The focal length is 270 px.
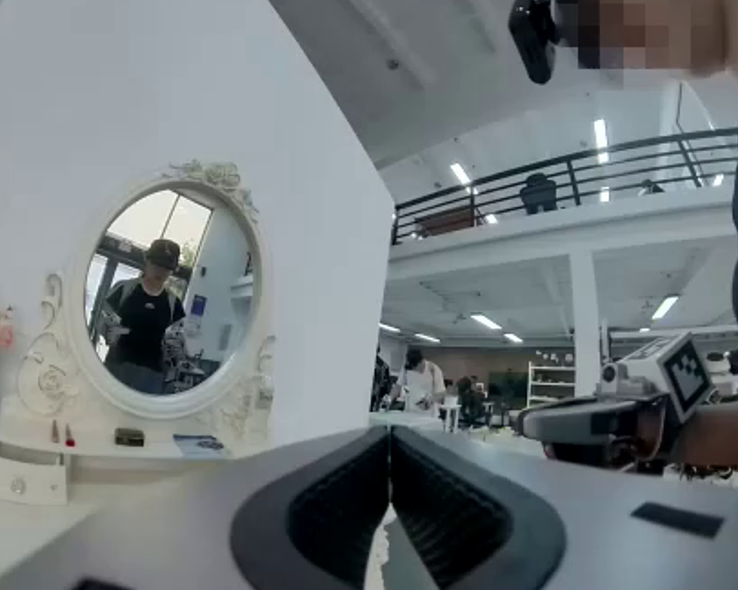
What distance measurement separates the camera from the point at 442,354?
242.23 inches

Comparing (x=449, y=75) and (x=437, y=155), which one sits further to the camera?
(x=437, y=155)

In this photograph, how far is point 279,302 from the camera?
91.1cm

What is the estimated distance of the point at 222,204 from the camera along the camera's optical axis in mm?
769

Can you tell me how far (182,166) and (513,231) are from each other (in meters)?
2.982

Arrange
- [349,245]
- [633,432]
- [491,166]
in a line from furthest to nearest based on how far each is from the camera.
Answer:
[491,166]
[349,245]
[633,432]

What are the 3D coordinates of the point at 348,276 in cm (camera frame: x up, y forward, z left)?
(7.8, 117.9, 9.0)

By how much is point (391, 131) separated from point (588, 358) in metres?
4.775

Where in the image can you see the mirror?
(171, 296)

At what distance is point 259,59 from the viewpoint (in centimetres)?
86.5

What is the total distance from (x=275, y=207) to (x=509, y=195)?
11.301 ft

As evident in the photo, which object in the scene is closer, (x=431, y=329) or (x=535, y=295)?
(x=535, y=295)

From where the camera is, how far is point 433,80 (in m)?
3.627

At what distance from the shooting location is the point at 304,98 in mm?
1040

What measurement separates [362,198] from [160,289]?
94.6 cm

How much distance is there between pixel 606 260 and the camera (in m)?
2.298

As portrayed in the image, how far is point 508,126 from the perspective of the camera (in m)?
4.027

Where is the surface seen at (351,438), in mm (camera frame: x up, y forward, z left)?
(-51, 92, 7)
